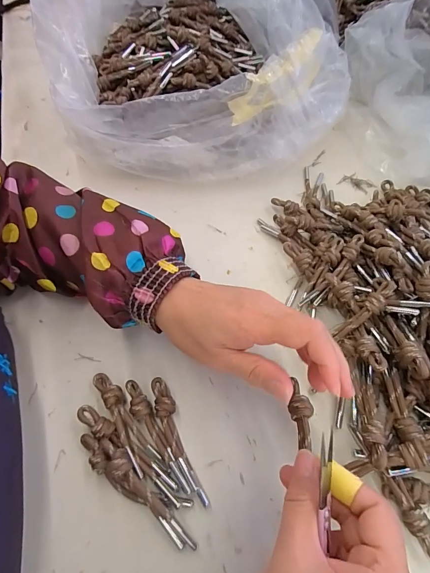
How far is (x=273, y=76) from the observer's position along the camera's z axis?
1.085ft

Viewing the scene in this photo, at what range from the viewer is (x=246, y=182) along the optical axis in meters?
0.398

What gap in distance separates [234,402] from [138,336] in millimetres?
104

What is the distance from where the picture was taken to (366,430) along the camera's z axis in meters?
0.238

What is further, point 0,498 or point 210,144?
point 210,144

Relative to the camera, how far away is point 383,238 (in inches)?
12.55

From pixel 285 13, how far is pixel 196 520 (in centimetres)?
49.1

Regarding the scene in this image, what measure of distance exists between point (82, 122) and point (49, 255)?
0.636ft

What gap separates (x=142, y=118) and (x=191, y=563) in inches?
15.50

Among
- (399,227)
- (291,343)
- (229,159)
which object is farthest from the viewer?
(229,159)

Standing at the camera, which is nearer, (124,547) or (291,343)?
(291,343)

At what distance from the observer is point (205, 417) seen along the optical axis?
274 mm

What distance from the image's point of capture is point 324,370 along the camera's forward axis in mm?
199

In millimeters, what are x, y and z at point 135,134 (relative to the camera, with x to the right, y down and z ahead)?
(-92, -177, 380)

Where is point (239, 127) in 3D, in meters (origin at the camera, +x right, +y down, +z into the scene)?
(0.027, -0.175, 0.360)

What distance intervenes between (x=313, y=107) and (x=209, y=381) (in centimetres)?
30.7

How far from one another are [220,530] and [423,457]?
0.467 ft

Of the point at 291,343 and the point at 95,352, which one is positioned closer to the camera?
the point at 291,343

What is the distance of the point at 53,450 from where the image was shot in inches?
10.23

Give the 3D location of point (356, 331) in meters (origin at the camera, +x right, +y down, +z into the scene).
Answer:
(0.119, 0.037, 0.283)

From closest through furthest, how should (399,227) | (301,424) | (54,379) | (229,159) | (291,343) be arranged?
1. (291,343)
2. (301,424)
3. (54,379)
4. (399,227)
5. (229,159)

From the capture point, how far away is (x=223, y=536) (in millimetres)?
232

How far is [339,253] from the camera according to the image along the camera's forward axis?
320 mm
